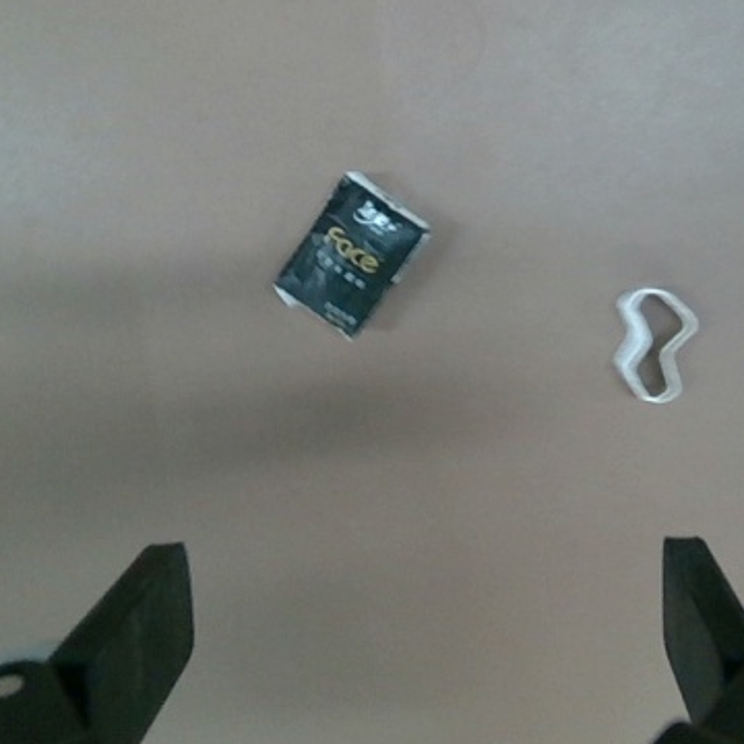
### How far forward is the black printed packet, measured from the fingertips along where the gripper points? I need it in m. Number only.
0.279

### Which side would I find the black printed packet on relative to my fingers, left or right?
left

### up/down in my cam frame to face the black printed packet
up

